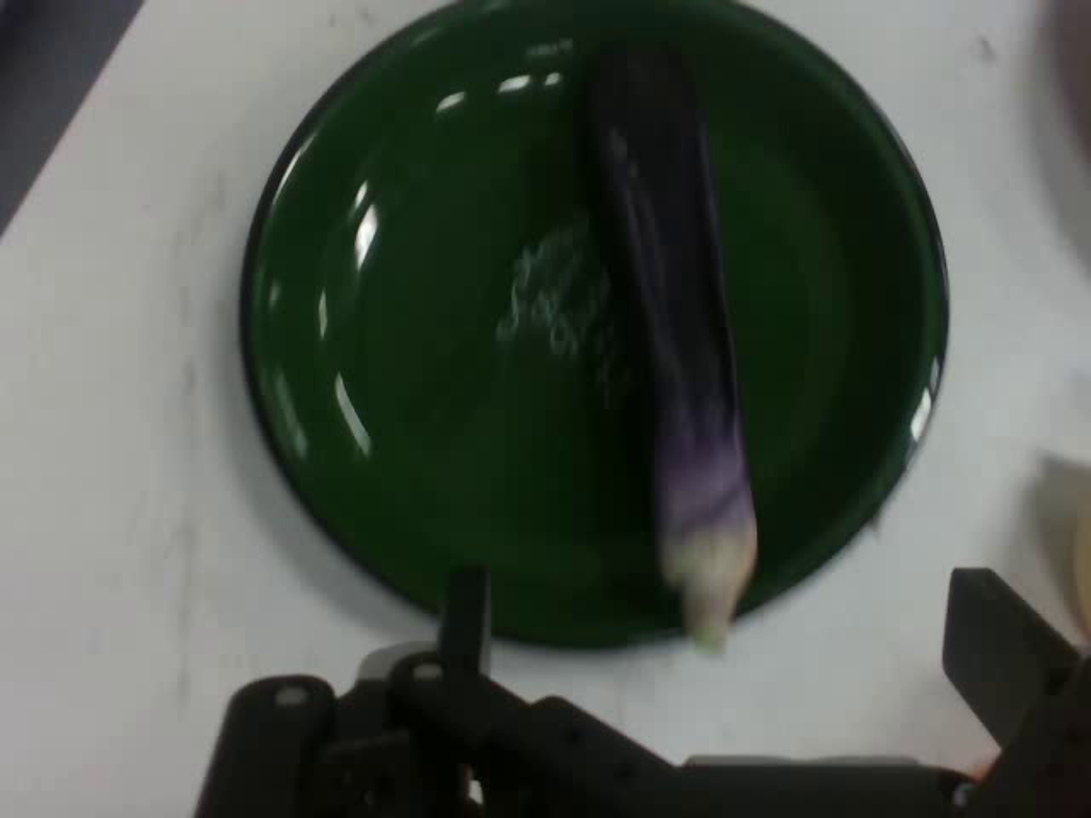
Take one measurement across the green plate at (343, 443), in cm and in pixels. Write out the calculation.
Real span ≈ 22.3 cm
Edges: (241, 324), (946, 324)
Span in pixels = 946 - 241 = 705 px
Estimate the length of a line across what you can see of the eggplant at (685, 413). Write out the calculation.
Real span ≈ 19.4 cm
Edges: (634, 51), (719, 645)
Span in pixels = √((719 - 634)² + (645 - 51)²) = 600 px
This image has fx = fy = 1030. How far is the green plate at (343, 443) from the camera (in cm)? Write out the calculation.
Distance from the camera = focal length · real span / span in pixels = 1030 · 22.3 / 705 = 32.6 cm
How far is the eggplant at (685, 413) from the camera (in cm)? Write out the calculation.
Distance from the camera = focal length · real span / span in pixels = 1030 · 19.4 / 600 = 33.3 cm
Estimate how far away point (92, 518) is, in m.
0.35
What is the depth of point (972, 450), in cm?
33.9
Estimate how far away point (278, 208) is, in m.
0.34
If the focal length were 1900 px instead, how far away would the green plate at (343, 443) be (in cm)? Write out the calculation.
Distance from the camera = focal length · real span / span in pixels = 1900 · 22.3 / 705 = 60.1 cm
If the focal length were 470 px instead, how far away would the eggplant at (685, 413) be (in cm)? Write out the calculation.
Distance from the camera = focal length · real span / span in pixels = 470 · 19.4 / 600 = 15.2 cm
